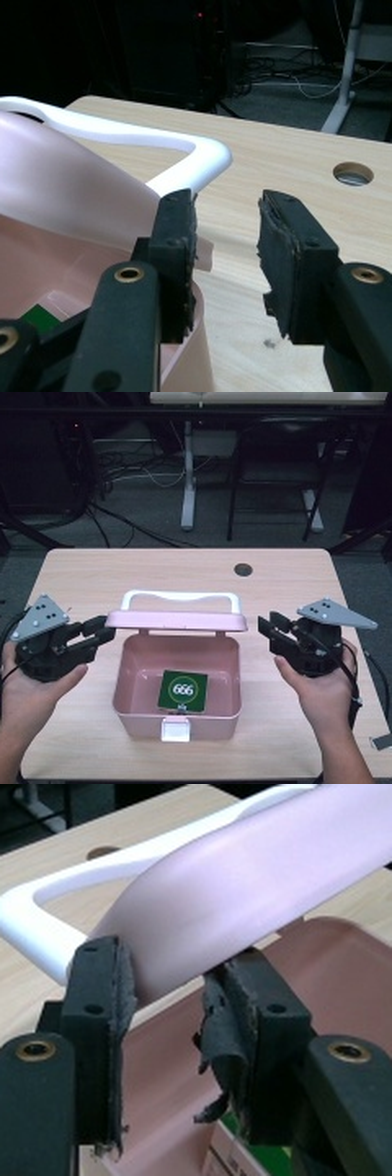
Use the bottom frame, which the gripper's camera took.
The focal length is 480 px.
Q: Which is nearest the camera out of the lid at [340, 831] and the point at [157, 1119]?
A: The lid at [340, 831].
Q: Going by depth from the camera, is the point at [139, 791] the nearer one relative to the point at [151, 813]?
A: No.
Q: From the camera's viewpoint, is the point at [186, 1062] closer in than the point at [371, 1069]?
A: No.
